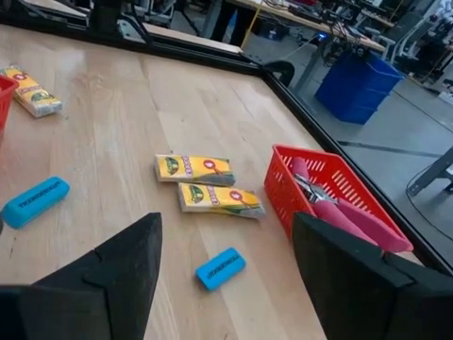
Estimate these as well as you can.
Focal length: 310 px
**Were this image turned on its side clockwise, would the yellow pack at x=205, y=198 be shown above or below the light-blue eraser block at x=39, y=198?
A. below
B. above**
A

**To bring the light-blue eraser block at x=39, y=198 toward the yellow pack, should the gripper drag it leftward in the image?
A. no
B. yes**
A

